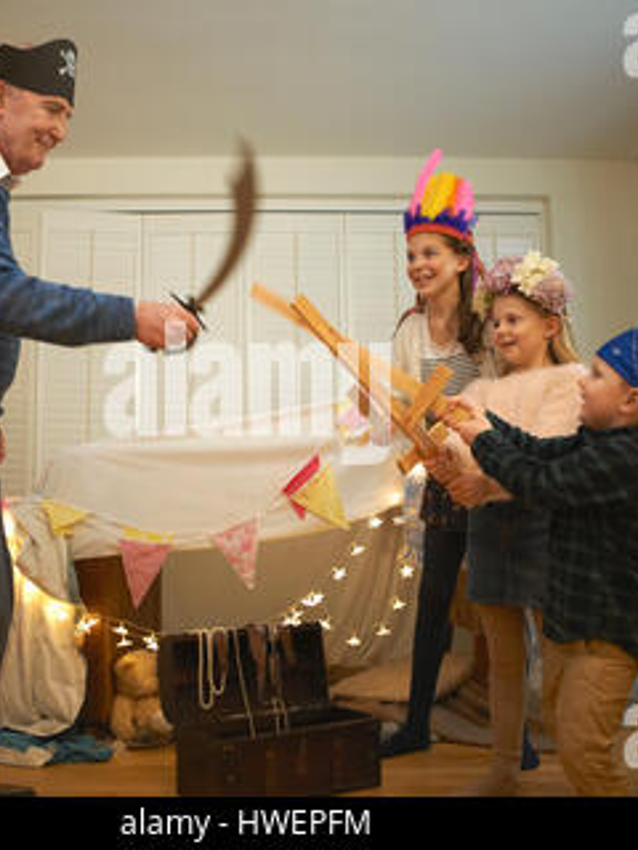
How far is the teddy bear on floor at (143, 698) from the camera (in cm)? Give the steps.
Endpoints: (126, 651), (146, 746)
Physical size ~ 29.6 cm
Apparent size = sqrt((146 - 126)**2 + (746 - 651)**2) = 97 px
Focal length ~ 850 px
Distance from the camera = focal length * physical size / apparent size = 850 * 29.6 / 97 = 259.4 cm
